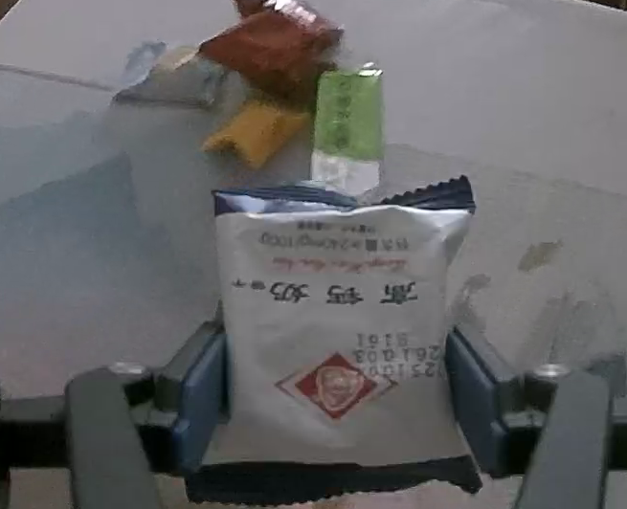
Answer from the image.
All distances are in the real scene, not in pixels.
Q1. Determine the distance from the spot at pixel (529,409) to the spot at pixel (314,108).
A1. Roughly 15.4 in.

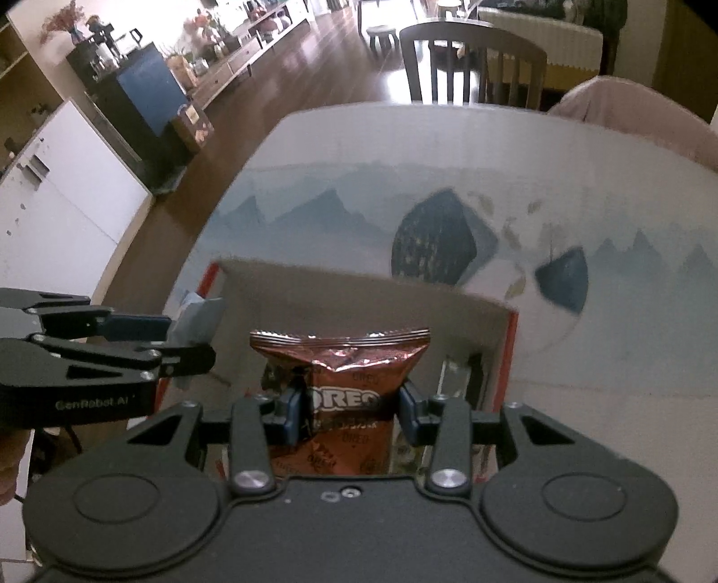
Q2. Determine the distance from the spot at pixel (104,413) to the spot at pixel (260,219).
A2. Roughly 16.0 in.

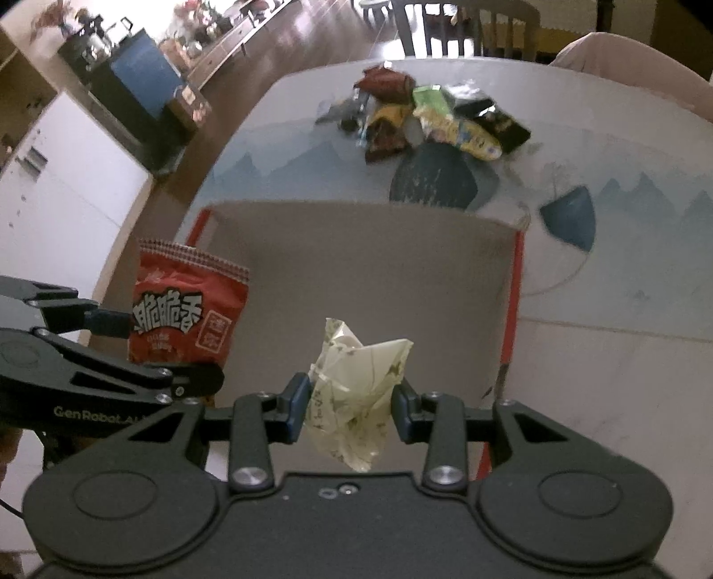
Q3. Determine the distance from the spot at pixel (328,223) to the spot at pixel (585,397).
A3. Roughly 10.9 in.

